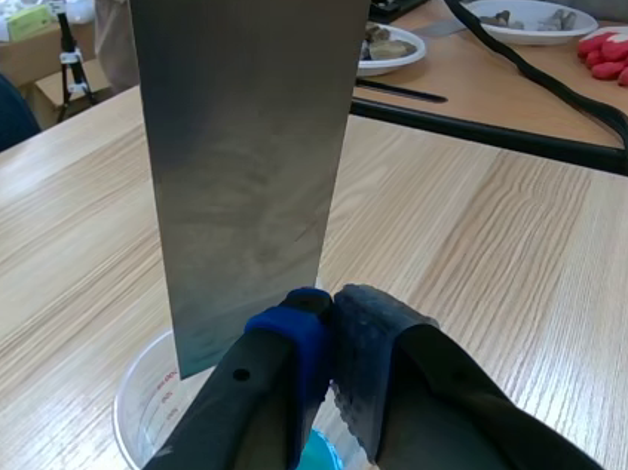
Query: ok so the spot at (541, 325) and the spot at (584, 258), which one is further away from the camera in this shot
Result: the spot at (584, 258)
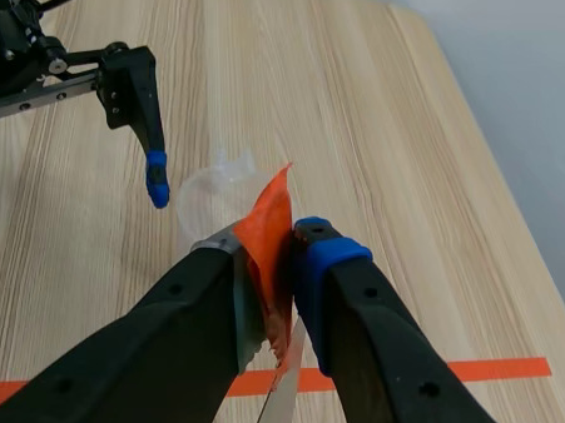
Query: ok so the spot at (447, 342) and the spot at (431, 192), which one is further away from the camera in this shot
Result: the spot at (431, 192)
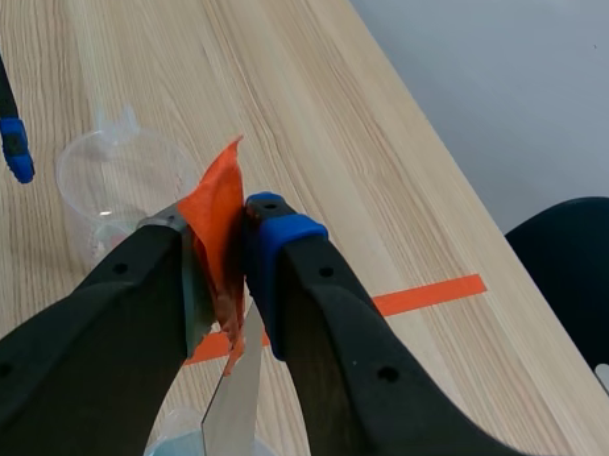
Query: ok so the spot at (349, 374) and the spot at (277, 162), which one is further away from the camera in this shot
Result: the spot at (277, 162)
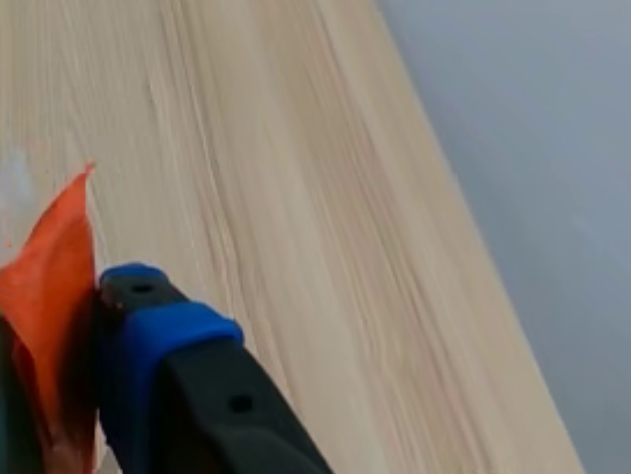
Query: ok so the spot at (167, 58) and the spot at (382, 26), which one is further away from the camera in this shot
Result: the spot at (382, 26)
